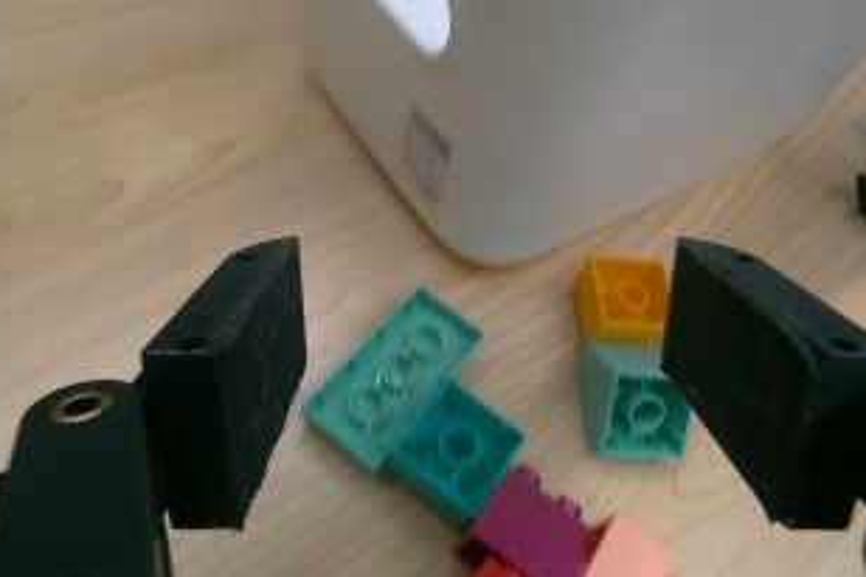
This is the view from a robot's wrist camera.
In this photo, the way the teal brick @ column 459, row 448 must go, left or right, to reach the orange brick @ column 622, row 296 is right.
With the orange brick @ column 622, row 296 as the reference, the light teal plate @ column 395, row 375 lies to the left in the picture.
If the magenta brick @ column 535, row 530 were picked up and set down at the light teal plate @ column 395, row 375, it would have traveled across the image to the left.
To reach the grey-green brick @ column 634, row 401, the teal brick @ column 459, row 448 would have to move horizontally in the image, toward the right.
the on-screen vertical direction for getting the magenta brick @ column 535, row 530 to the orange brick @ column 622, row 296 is up
